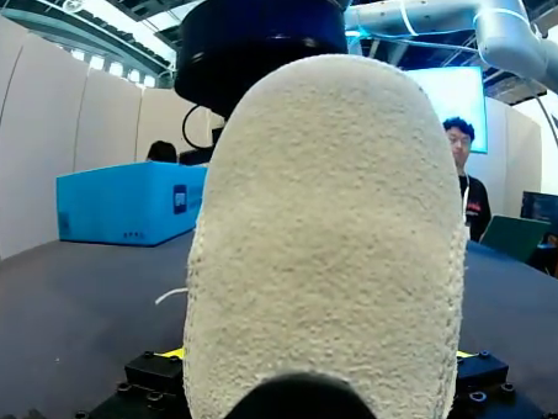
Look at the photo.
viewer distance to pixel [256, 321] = 0.048 m.
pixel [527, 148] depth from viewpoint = 1.748 m.
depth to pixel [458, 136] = 1.055 m.
